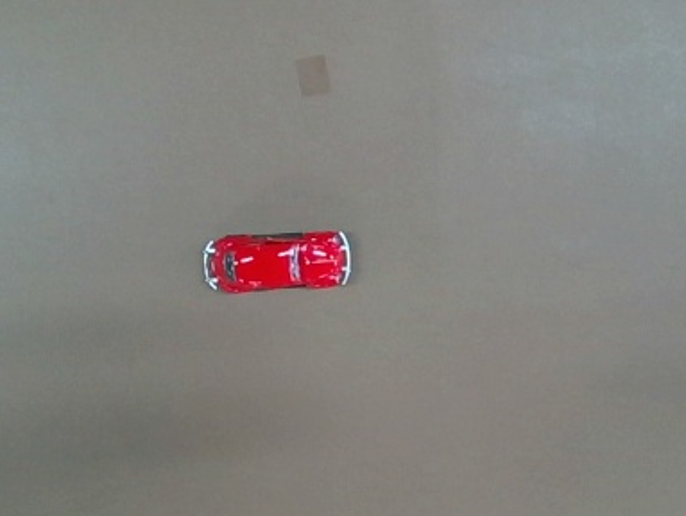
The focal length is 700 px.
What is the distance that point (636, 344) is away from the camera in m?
0.580

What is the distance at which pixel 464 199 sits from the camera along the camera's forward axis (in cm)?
56.7

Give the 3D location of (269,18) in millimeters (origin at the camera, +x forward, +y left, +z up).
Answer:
(552, 57, 187)

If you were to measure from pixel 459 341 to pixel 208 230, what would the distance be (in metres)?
0.228

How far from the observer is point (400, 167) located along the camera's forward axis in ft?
1.854

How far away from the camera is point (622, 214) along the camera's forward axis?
0.567m

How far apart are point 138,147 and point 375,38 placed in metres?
0.208

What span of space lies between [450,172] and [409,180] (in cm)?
3.4

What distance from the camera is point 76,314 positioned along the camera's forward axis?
58.2 centimetres

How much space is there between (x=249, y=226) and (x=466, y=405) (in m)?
0.237

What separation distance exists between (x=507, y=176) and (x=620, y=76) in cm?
11.9

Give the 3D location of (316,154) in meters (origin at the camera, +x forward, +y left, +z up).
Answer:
(0.565, 0.021, 0.083)

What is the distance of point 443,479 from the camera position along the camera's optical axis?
0.596 m

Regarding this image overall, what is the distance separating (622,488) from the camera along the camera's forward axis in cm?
59.5

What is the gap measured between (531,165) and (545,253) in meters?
0.073

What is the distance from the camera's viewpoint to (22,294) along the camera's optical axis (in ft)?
1.906

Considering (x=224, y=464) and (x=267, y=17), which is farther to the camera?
(x=224, y=464)

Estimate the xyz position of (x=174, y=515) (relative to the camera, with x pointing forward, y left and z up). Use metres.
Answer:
(0.603, 0.148, -0.226)

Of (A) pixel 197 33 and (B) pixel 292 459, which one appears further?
(B) pixel 292 459

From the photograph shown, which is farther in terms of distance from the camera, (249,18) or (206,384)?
(206,384)

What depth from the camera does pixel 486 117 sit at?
1.835ft
